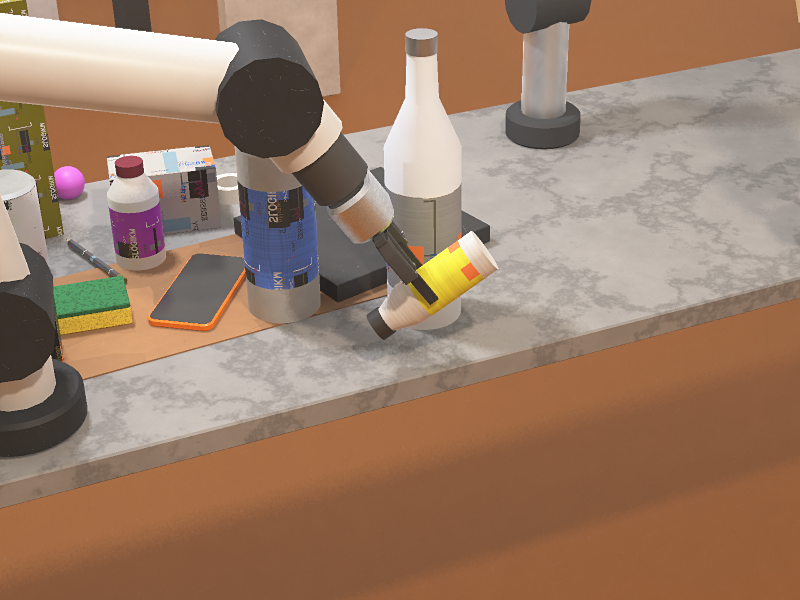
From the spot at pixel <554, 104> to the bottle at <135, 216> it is 1.9 feet.
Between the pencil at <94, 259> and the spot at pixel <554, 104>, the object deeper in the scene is the spot at pixel <554, 104>.
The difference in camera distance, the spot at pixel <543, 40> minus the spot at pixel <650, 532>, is -1.1 feet.
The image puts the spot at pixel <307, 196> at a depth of 4.4 feet.
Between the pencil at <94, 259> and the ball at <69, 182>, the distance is 0.6 feet.
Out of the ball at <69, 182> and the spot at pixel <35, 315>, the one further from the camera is the ball at <69, 182>.
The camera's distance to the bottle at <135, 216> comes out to 4.8 feet.
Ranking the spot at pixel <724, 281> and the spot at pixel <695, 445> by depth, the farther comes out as the spot at pixel <695, 445>.
